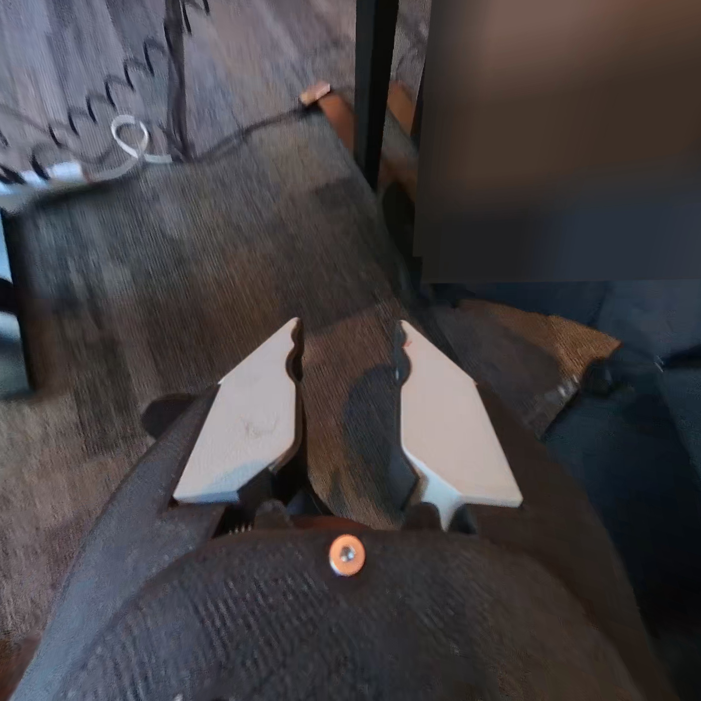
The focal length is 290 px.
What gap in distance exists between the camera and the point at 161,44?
3.380 ft

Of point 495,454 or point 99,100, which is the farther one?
point 99,100

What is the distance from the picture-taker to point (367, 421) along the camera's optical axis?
0.70 meters

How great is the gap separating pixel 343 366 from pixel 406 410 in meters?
0.65

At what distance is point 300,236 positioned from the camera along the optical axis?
2.719 feet

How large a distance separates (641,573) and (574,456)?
127 millimetres

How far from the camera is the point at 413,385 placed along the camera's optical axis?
9.3cm

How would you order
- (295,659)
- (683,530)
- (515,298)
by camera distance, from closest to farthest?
(295,659)
(683,530)
(515,298)

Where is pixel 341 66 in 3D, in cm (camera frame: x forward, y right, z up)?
(100.5, -3.1, 97.1)

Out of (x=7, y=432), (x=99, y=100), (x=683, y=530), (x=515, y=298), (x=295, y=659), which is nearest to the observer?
(x=295, y=659)

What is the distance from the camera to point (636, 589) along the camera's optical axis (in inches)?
8.74

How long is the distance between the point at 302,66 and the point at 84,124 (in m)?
0.73

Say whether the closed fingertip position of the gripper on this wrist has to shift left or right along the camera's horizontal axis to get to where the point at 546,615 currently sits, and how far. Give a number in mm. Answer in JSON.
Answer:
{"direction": "right", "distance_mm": 29}

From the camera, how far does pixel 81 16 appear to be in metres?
1.07

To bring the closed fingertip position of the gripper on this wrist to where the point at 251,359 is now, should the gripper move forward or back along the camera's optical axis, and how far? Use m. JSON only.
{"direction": "back", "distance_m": 0.049}

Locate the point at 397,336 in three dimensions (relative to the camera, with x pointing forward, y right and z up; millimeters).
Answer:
(124, 20, 6)

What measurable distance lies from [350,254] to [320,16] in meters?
0.99

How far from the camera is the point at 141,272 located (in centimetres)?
79.2

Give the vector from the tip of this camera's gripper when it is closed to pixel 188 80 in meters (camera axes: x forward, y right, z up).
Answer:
(0.831, -0.541, 0.886)

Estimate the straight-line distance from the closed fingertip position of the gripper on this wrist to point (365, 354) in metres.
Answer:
0.59

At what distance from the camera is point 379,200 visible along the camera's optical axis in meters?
0.84

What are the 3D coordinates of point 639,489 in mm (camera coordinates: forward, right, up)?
(262, 258, -124)

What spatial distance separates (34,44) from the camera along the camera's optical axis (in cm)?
102.6

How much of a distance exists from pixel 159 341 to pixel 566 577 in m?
0.87

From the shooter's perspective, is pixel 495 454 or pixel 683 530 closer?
pixel 495 454

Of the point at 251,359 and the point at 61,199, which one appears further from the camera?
the point at 61,199

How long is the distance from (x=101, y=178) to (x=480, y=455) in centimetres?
118.8
